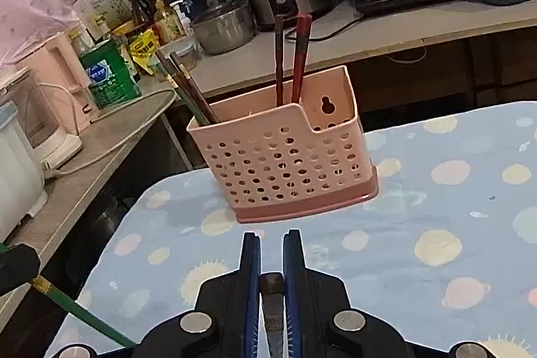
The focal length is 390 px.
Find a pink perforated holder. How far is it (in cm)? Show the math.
Position in the image: (293, 159)
Edges: (213, 172), (361, 130)
Apparent size = √((361 − 213)² + (172 − 130)²) = 154 px
Physical size ≈ 18.0 cm
Distance = focal length × physical size / apparent size = 390 × 18.0 / 154 = 45.6 cm
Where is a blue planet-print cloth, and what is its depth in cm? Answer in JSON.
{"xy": [497, 236], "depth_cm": 32.9}
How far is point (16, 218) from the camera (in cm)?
55.5
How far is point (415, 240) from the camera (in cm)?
37.0
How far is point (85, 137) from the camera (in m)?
0.85
